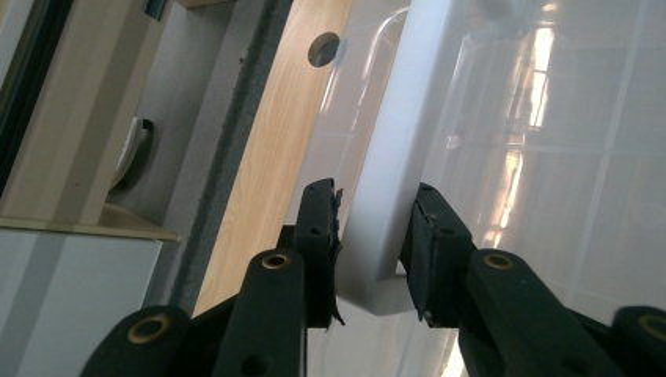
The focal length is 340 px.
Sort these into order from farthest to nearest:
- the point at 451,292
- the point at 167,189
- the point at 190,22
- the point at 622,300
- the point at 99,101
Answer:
the point at 190,22
the point at 167,189
the point at 99,101
the point at 622,300
the point at 451,292

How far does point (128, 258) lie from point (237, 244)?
110.6cm

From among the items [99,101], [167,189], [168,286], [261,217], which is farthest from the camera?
[167,189]

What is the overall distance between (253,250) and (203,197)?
1109 millimetres

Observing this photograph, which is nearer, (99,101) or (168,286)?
(99,101)

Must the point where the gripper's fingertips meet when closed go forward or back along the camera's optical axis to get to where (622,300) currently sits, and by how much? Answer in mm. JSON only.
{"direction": "forward", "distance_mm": 128}

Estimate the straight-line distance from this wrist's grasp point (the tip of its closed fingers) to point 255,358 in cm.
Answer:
7.0

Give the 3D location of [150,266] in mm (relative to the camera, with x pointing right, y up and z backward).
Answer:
(-753, -322, -1390)

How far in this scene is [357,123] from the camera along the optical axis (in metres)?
0.384

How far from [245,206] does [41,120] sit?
99.9 centimetres

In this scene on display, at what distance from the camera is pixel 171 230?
150.1 cm

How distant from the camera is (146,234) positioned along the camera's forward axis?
136.1cm

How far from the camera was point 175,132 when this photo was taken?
1.650 meters

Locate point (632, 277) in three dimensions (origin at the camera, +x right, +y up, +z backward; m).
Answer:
(0.211, -0.063, -0.239)

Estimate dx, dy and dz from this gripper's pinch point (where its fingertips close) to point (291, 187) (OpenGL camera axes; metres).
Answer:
(-0.062, 0.002, -0.310)

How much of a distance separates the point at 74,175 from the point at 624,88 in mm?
1401

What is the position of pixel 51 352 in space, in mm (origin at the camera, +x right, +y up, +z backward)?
(-962, -562, -1153)

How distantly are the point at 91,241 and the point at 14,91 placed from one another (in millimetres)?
623

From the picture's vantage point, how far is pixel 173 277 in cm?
143.1

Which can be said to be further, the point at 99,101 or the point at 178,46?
the point at 178,46

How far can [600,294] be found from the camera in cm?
24.7

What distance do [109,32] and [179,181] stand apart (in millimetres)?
647

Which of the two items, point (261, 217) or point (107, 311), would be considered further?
point (107, 311)

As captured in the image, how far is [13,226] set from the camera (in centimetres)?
101.8

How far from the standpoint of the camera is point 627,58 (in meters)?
0.252

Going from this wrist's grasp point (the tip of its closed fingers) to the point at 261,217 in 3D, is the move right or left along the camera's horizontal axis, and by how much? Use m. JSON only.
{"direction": "left", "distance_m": 0.102}

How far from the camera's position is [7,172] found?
0.751 m
